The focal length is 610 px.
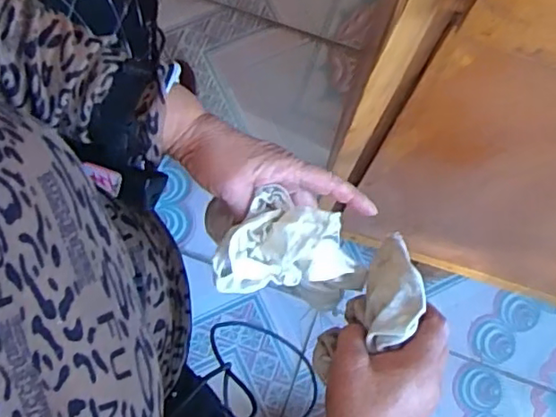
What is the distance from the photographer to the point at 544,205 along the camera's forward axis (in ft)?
1.54

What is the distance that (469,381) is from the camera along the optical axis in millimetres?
830

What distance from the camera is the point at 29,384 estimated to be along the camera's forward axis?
0.28 meters

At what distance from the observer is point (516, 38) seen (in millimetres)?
268

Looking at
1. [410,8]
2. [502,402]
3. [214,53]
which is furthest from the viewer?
[214,53]

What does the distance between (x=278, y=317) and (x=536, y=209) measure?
43.7cm

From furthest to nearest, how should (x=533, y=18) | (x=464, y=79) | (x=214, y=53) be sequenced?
1. (x=214, y=53)
2. (x=464, y=79)
3. (x=533, y=18)

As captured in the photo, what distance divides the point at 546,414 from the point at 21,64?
0.78m

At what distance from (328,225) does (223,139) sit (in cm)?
9.2

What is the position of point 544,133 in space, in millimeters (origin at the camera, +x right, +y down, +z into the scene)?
(160, -45, 366)

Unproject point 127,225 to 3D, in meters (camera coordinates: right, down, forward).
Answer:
(-0.113, 0.012, 0.455)

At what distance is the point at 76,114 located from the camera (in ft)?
1.33

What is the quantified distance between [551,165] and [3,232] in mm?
336

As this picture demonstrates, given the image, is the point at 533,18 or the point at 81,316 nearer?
the point at 533,18

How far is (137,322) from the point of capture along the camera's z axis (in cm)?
35.1

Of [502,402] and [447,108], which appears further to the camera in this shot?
[502,402]

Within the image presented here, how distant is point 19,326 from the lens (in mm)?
288

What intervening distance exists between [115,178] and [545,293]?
511 mm

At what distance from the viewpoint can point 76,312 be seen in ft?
1.02

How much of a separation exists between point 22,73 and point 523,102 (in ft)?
1.02

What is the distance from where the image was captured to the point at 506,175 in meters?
0.44

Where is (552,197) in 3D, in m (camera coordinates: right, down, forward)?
(0.206, -0.008, 0.457)

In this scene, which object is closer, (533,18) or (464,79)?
(533,18)
